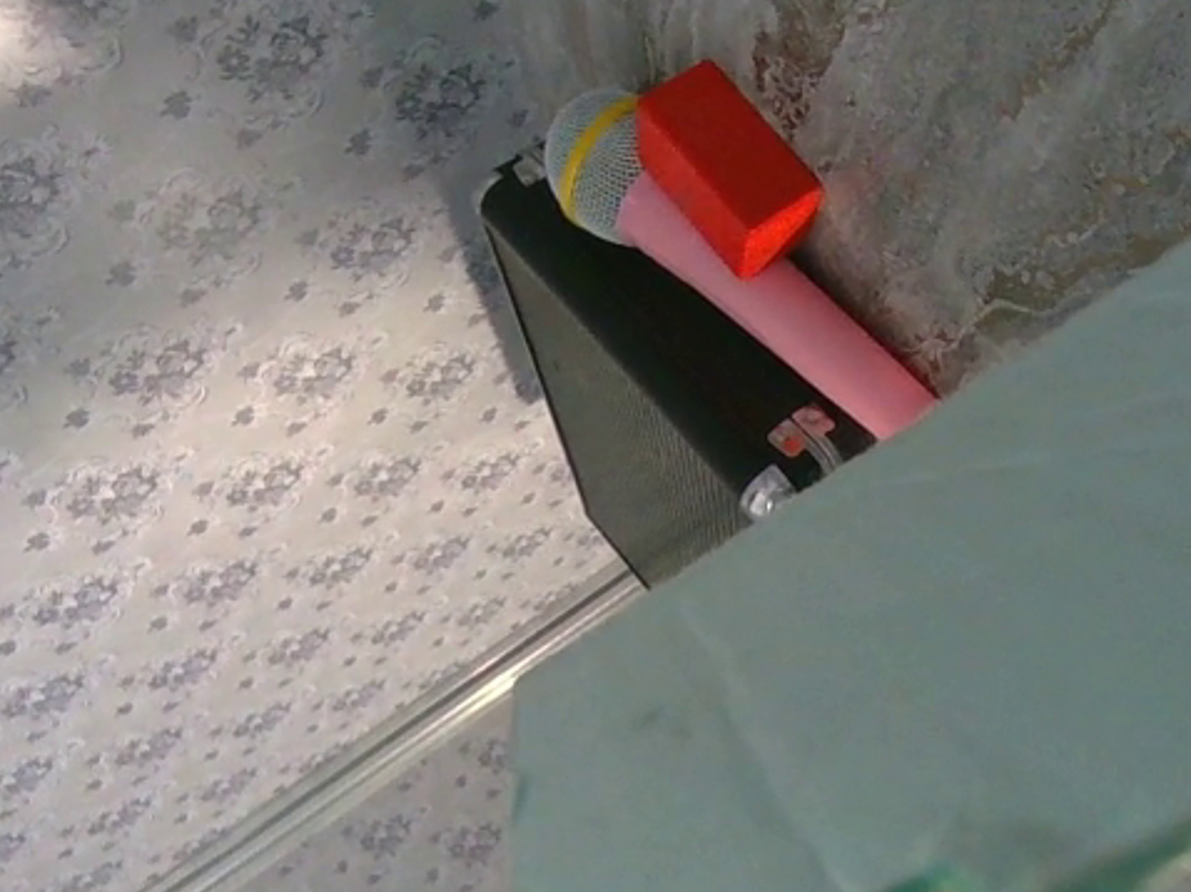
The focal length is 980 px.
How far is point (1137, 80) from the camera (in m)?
0.19
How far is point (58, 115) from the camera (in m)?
0.39
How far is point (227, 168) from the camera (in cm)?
45.1
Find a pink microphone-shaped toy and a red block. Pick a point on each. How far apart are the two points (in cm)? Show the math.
Pink microphone-shaped toy: at (611, 198), depth ≈ 34.4 cm
Red block: at (706, 143), depth ≈ 30.5 cm
Offset in the image plane ≈ 3.3 cm
Depth offset = 34.4 - 30.5 = 3.9 cm
Distance = √(offset in the image plane² + depth offset²) = √(3.3² + 3.9²) = 5.1 cm
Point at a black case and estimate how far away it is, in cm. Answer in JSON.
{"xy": [688, 429], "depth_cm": 35.0}
